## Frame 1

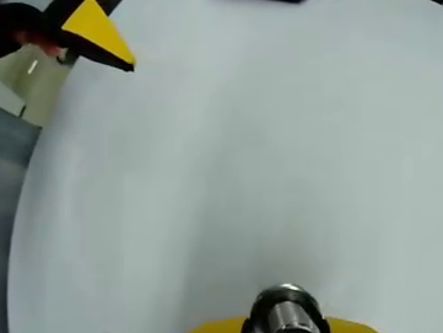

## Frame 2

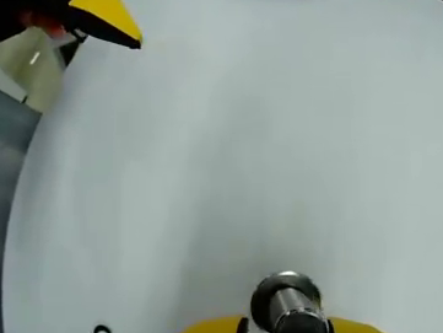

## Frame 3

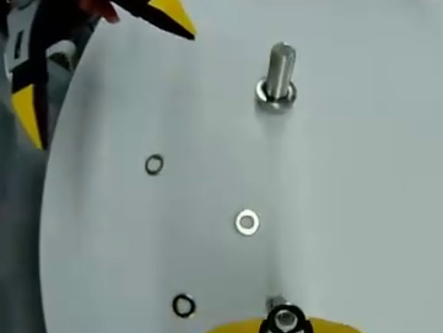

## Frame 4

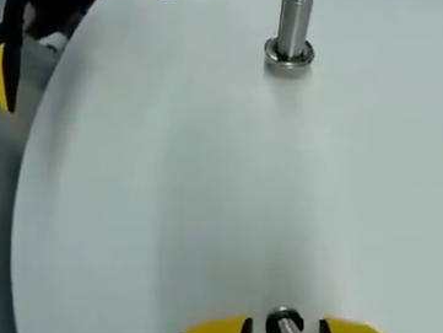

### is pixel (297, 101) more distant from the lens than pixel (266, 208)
Yep.

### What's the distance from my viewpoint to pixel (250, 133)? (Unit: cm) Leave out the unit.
16.7

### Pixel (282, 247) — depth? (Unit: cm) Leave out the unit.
13.6

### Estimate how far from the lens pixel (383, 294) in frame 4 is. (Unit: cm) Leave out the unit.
11.5

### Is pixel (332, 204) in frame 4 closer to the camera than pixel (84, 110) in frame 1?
Yep.

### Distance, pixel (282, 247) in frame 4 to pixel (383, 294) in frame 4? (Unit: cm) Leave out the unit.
6.8

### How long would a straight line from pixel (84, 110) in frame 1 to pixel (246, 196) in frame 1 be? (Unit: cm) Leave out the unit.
16.6

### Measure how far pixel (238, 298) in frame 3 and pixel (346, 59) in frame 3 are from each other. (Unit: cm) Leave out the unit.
27.3

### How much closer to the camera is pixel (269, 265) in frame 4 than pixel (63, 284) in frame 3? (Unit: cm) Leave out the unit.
6.0

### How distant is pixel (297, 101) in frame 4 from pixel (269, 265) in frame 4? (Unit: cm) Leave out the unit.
11.2

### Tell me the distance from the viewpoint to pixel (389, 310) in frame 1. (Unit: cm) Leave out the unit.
11.4

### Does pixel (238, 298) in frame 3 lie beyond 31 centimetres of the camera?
Nope.

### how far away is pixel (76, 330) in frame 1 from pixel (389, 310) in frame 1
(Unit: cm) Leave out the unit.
21.8

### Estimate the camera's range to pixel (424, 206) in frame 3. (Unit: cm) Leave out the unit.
18.7

